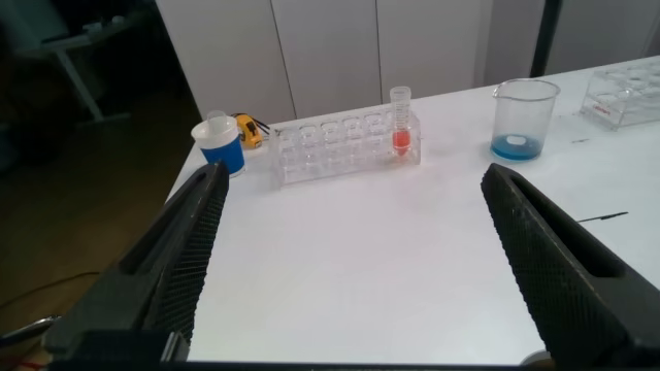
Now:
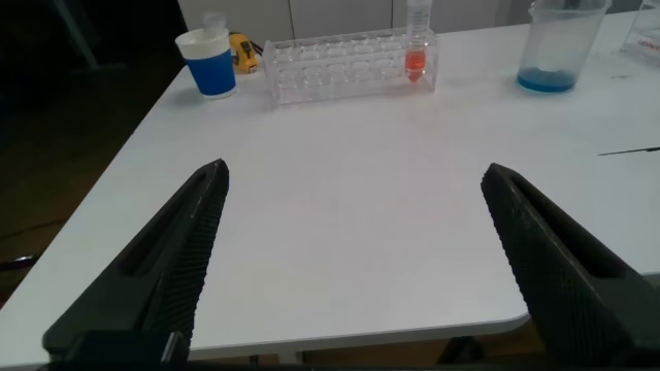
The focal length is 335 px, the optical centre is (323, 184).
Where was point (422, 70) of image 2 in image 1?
[408, 147]
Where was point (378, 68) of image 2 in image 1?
[370, 147]
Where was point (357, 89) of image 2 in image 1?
[352, 165]
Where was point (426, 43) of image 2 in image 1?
[409, 127]
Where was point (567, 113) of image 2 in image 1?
[535, 182]
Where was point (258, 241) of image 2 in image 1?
[278, 326]
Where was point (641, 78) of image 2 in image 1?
[597, 142]
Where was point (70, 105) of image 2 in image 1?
[77, 158]
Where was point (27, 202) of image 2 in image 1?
[40, 259]
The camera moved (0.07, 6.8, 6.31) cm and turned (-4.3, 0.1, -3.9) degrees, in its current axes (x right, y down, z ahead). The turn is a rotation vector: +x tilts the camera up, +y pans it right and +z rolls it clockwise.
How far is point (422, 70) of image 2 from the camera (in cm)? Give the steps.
Same point in image 1: (408, 147)
Lens distortion: small
Without the rotation = (408, 147) rotated by (4.3, -0.1, 3.9) degrees = (411, 127)
Shift in y = 127 - 70 = 57 px
Pixels from centre = 127 - 184 = -57 px
Depth = (focal length * move down - pixels from centre * move ahead) / shift = (335 * 6.8 - (-57) * 6.31) / 57 = (2278 - (-359.67)) / 57 = 2637.67 / 57 = 46.3 cm
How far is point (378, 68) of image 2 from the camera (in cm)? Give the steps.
Same point in image 1: (370, 147)
Lens distortion: small
Without the rotation = (370, 147) rotated by (4.3, -0.1, 3.9) degrees = (373, 125)
Shift in y = 125 - 68 = 57 px
Pixels from centre = 125 - 184 = -59 px
Depth = (focal length * move down - pixels from centre * move ahead) / shift = (335 * 6.8 - (-59) * 6.31) / 57 = (2278 - (-372.29)) / 57 = 2650.29 / 57 = 46.5 cm
